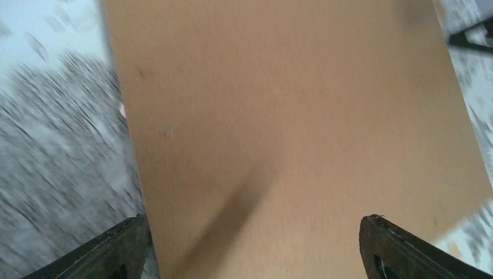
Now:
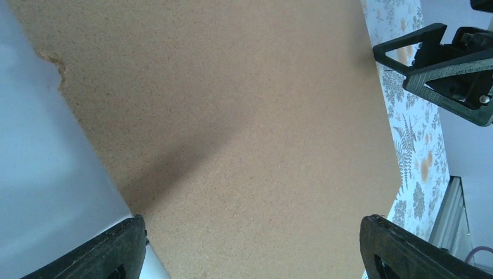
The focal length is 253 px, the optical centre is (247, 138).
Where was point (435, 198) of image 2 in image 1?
out of view
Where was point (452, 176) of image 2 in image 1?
out of view
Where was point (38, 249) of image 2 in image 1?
out of view
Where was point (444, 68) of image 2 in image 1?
out of view
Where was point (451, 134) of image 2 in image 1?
out of view
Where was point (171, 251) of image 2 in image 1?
out of view
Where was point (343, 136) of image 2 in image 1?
hidden
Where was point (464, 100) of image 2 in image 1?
out of view
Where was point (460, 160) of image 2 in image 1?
out of view
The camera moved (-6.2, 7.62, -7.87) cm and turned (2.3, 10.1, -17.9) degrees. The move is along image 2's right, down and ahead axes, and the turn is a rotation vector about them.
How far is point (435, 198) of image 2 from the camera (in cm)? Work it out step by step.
In image 1: out of view, so can't triangulate
Estimated depth ≈ 46.2 cm
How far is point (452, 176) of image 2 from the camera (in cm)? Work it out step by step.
In image 1: out of view, so can't triangulate
Estimated depth ≈ 60.1 cm
